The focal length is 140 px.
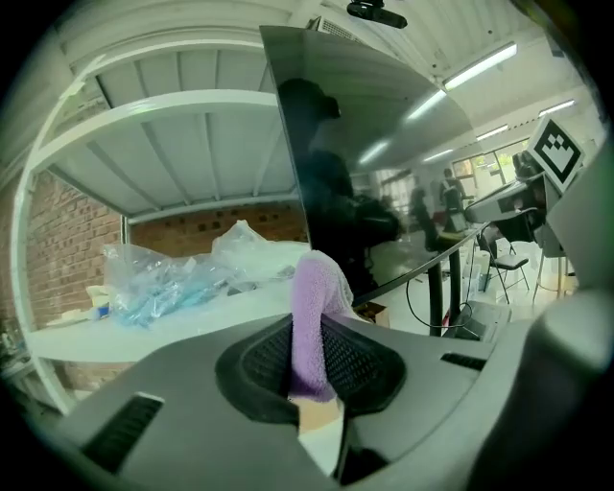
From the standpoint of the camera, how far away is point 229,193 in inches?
26.94

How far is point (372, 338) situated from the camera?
6.3cm

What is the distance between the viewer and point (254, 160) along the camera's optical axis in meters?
0.488

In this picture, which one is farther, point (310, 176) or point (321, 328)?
point (310, 176)

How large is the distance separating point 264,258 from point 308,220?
0.649 feet

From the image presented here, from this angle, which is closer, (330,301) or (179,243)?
(330,301)

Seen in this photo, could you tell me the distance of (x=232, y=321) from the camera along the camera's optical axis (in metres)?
0.164

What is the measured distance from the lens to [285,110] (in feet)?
0.509

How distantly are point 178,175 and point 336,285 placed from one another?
62.9cm

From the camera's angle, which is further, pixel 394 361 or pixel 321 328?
pixel 321 328

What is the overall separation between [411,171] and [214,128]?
455 mm

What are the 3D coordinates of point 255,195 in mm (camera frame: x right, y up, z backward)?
(-286, 278, -767)

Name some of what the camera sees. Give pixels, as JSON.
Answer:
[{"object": "purple fleecy cloth", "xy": [316, 302]}, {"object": "large dark TV screen", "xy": [365, 126]}]

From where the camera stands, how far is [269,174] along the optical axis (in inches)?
24.27

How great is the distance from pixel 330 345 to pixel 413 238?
0.249 m

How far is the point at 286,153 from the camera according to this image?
0.510 m

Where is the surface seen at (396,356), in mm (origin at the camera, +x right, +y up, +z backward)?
(39, -48, -47)

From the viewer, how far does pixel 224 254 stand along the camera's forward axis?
1.183 feet
